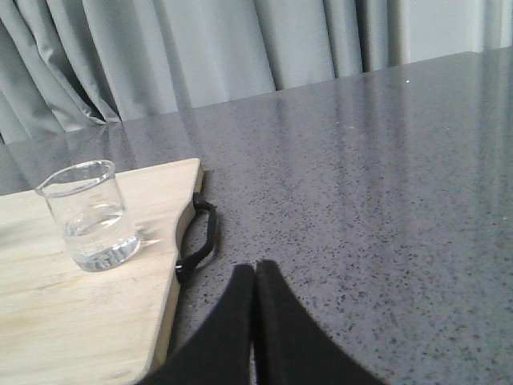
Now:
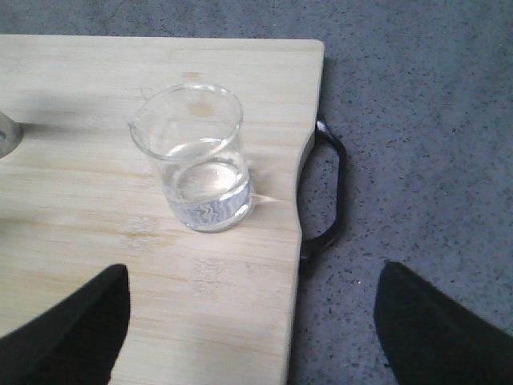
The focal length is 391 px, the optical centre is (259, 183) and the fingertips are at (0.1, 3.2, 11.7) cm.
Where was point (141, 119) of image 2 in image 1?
[47, 190]
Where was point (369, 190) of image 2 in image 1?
[236, 229]
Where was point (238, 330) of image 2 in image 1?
[124, 314]
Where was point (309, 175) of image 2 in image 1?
[192, 232]
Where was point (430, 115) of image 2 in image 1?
[277, 182]
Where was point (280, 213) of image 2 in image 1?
[162, 246]
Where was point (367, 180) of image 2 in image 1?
[234, 224]
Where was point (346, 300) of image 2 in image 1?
[218, 291]
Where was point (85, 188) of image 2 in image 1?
[7, 272]
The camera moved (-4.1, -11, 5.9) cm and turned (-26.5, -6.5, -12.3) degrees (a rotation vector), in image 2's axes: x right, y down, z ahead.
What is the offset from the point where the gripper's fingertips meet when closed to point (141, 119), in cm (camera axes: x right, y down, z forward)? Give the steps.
In image 1: (47, 190)
Lens distortion: small
Corrected for the turn = (47, 190) rotated by (26.5, 6.5, 12.3) degrees = (102, -44)
Disparity in y = -44 - 119 = -163 px
Pixels from centre = -44 - 183 = -227 px
Depth = (focal length * move down - pixels from centre * move ahead) / disparity = (391 * (-11) - (-227) * 5.9) / (-163) = (-4301 - (-1339.3)) / (-163) = -2961.7 / (-163) = 18.2 cm
Right of the camera = (x - centre x) * depth / focal length = (141 - 259) * 18.2 / 391 = -5.5 cm
Down from the camera = (y - centre y) * depth / focal length = (119 - 183) * 18.2 / 391 = -3.0 cm
From the fingertips = (right, down, depth) - fingertips = (-5.5, -3.0, 18.2) - (0.1, 3.2, 11.7) = (-5.6, -6.2, 6.5) cm
Is that point where the fingertips would close? no
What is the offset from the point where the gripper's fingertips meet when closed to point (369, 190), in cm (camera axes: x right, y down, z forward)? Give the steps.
In image 1: (236, 229)
Lens distortion: small
Corrected for the turn = (236, 229) rotated by (26.5, 6.5, 12.3) degrees = (292, 42)
Disparity in y = 42 - 190 = -148 px
Pixels from centre = 42 - 183 = -141 px
Depth = (focal length * move down - pixels from centre * move ahead) / disparity = (391 * (-11) - (-141) * 5.9) / (-148) = (-4301 - (-831.9)) / (-148) = -3469.1 / (-148) = 23.4 cm
Right of the camera = (x - centre x) * depth / focal length = (369 - 259) * 23.4 / 391 = 6.6 cm
Down from the camera = (y - centre y) * depth / focal length = (190 - 183) * 23.4 / 391 = 0.4 cm
From the fingertips = (right, down, depth) - fingertips = (6.6, 0.4, 23.4) - (0.1, 3.2, 11.7) = (6.5, -2.8, 11.7) cm
Is that point where the fingertips would close? no
